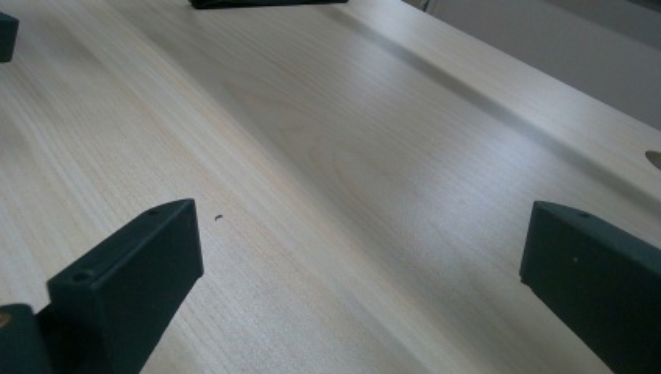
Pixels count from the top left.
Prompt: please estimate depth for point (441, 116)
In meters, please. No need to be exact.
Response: About 0.21 meters

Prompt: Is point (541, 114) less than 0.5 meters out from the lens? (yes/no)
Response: Yes

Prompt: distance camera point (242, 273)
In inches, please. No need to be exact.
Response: About 4 inches

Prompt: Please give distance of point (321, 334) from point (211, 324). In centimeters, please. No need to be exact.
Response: About 3 centimeters

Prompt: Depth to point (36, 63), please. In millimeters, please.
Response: About 156 millimeters

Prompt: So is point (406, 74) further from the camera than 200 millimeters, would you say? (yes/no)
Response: Yes

